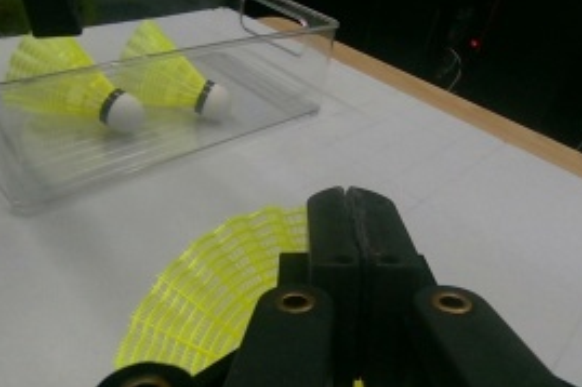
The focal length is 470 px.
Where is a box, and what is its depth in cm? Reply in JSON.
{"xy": [243, 59], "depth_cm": 31.0}
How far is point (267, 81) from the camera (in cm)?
34.0
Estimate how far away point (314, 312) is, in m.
0.071
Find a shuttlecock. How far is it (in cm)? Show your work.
Location: (167, 83)
Edges: (149, 105), (189, 62)
Span in the image = sqrt((189 - 149)**2 + (105 - 62)**2) = 59 px
Actual span ~ 3.4 cm
Distance from the camera = focal length * actual span / span in the image = 470 * 3.4 / 59 = 27.1 cm
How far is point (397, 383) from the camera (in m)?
0.084
